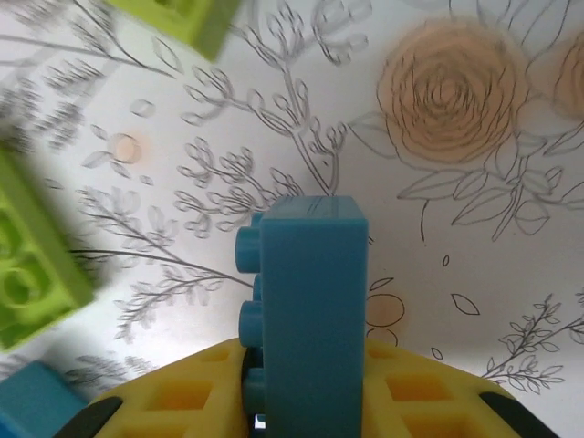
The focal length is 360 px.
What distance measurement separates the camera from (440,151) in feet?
0.328

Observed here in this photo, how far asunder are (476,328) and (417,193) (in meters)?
0.045

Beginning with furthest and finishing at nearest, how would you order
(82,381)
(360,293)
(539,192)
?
(82,381), (539,192), (360,293)

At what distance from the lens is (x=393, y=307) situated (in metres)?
0.108

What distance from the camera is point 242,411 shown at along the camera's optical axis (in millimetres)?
69

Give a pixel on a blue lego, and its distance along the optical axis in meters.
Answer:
(315,287), 0.065 meters

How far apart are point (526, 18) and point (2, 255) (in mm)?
165

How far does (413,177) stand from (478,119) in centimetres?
2.3

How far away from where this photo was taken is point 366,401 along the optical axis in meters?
0.063

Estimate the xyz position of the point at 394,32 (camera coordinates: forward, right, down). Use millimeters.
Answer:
(97, 27, -51)

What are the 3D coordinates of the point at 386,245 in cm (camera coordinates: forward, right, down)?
(10.5, 2.7, 0.8)

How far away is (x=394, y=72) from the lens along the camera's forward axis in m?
0.098

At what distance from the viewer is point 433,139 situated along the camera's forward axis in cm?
10.0

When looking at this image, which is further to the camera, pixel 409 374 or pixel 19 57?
pixel 19 57

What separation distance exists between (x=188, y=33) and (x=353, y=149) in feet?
0.171

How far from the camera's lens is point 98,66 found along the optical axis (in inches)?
4.20

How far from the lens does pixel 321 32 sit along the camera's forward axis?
0.098 m

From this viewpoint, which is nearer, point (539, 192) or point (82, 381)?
point (539, 192)
